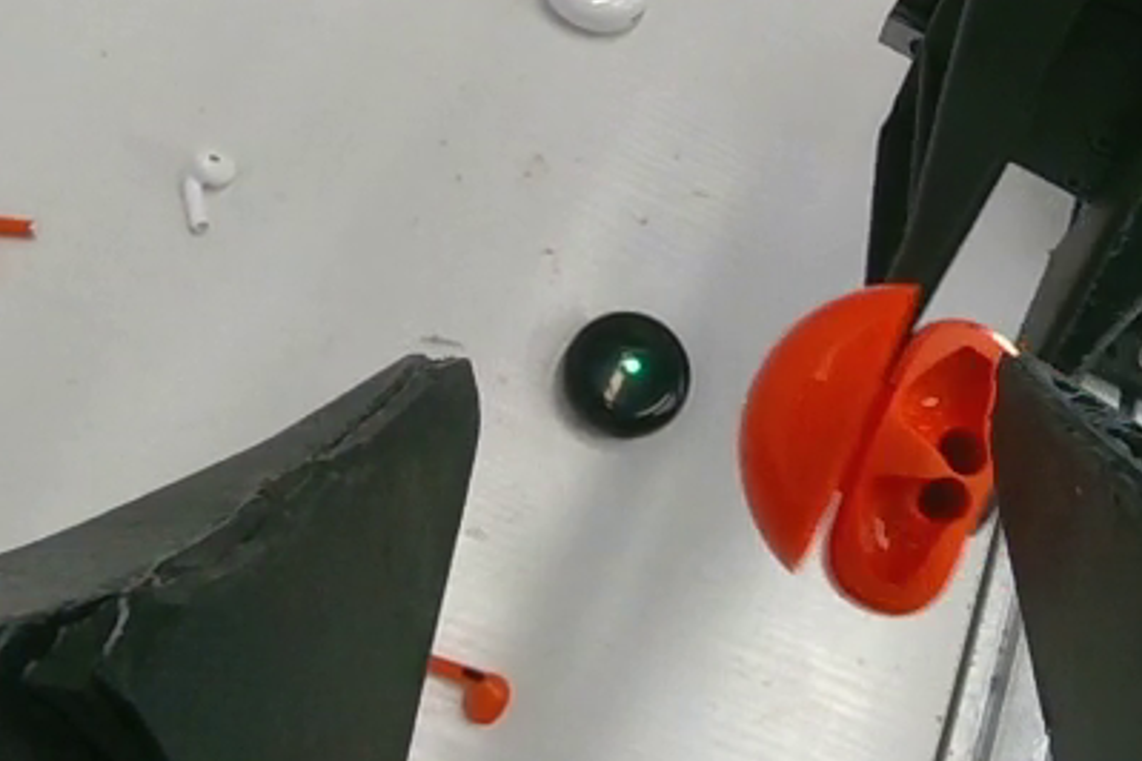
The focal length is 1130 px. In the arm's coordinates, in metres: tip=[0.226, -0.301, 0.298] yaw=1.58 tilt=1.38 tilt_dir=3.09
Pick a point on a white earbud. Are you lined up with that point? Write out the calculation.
White earbud: pixel (213, 173)
Going straight down, the gripper lands at: (498, 660)
Error right in the picture: about -0.125 m
Error up in the picture: about 0.163 m
Picture right, in the arm's axes = (cos(yaw), sin(yaw)) = (cos(1.58), sin(1.58)) = (-0.009, 1.000)
Picture up, in the arm's axes = (-sin(yaw), cos(yaw)) = (-1.000, -0.009)
Move = error right * picture right + error up * picture up = -0.125 * (-0.009, 1.000) + 0.163 * (-1.000, -0.009) = (-0.162, -0.126) m
New position = tip + move = (0.226, -0.301) + (-0.162, -0.126) = (0.064, -0.427) m
Length of the move = sqrt((-0.162)^2 + (-0.126)^2) = 0.205 m
Lined up (within 0.02 m)? 0.205 >= 0.02, so no
